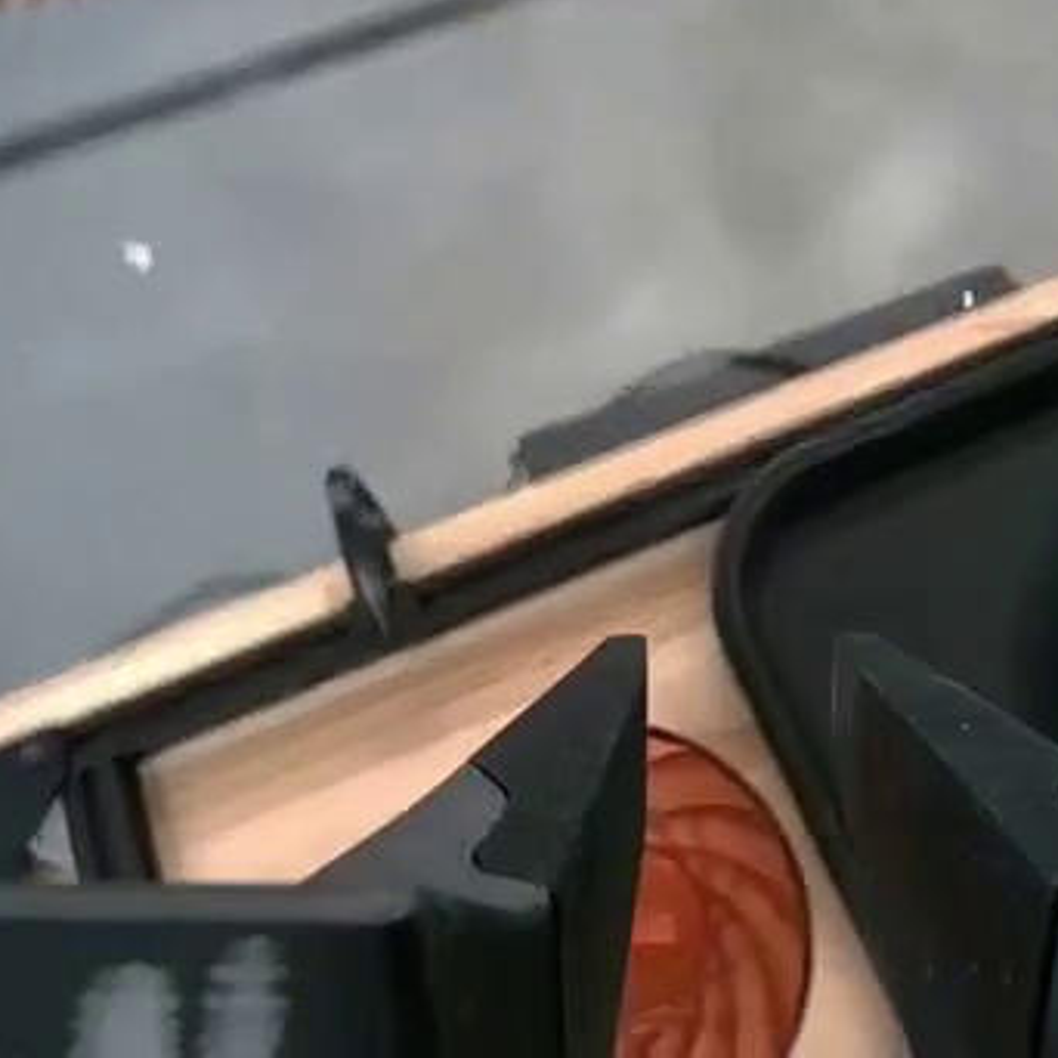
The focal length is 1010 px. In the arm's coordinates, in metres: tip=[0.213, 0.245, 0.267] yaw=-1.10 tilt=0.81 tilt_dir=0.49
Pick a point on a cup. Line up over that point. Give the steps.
Cup: pixel (703, 892)
Going straight down, the gripper lands at: (714, 904)
Gap right in the picture ≈ -0.004 m
Gap up in the picture ≈ 0.004 m
Picture right, in the arm's axes = (cos(yaw), sin(yaw)) = (cos(-1.10), sin(-1.10)) = (0.454, -0.891)
Picture up, in the arm's axes = (-sin(yaw), cos(yaw)) = (0.891, 0.454)
Move = gap right × picture right + gap up × picture up = -0.004 × (0.454, -0.891) + 0.004 × (0.891, 0.454) = (0.002, 0.005) m
Target = tip + move = (0.213, 0.245) + (0.002, 0.005) = (0.215, 0.250) m
Length of the move = √(0.002² + 0.005²) = 0.005 m
Already lined up (within 0.02 m)? 0.005 < 0.02, so yes
